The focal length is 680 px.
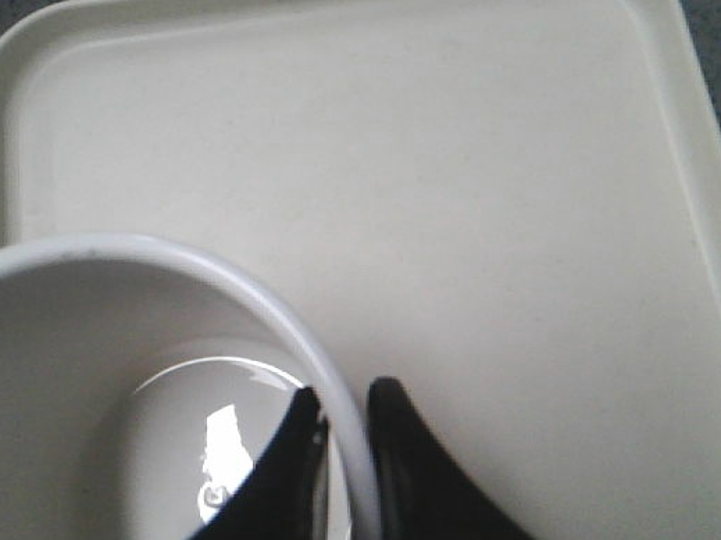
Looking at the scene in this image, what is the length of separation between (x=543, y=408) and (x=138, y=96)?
6.28 inches

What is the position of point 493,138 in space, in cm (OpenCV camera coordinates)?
(4.2, -4.2, 21.8)

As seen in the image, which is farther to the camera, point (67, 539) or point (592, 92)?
point (592, 92)

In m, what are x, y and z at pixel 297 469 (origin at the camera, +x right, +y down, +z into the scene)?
(-0.008, 0.025, 0.086)

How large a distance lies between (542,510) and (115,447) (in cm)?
11.5

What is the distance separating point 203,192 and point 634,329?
0.136 meters

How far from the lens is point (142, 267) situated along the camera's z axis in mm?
114

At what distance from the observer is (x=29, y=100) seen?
0.220 metres

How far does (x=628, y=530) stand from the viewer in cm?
19.1

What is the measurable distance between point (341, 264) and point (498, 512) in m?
0.137

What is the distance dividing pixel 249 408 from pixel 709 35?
189mm

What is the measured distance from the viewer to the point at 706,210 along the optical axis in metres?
0.209

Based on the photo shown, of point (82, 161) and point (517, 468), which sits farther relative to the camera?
point (82, 161)

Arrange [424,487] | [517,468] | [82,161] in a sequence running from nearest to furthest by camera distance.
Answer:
1. [424,487]
2. [517,468]
3. [82,161]

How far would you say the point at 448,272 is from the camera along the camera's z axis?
0.208 m

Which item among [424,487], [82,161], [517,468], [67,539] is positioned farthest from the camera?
[82,161]

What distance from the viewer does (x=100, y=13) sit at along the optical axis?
218mm

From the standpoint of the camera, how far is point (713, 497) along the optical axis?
19.3cm

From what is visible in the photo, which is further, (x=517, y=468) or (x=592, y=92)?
(x=592, y=92)

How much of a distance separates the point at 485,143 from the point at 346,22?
6.2 centimetres

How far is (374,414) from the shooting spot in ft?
0.335

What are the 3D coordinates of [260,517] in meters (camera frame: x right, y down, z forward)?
(-0.011, 0.027, 0.076)

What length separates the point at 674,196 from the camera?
0.212 meters
